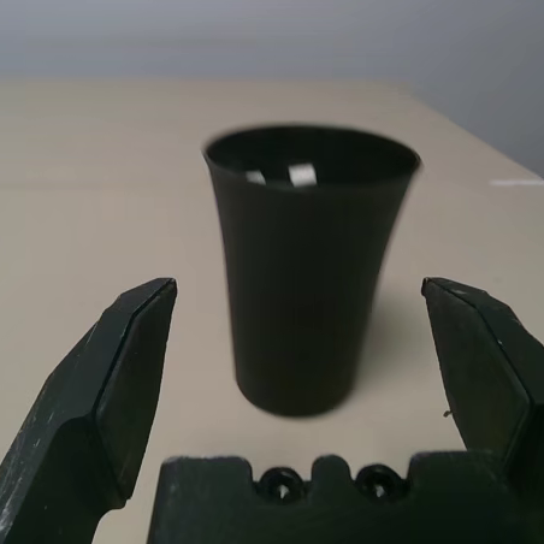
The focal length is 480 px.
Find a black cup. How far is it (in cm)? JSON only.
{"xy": [307, 266], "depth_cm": 17.5}
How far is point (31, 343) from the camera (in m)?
0.26
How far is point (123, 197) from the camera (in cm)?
43.6
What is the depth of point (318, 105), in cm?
79.8
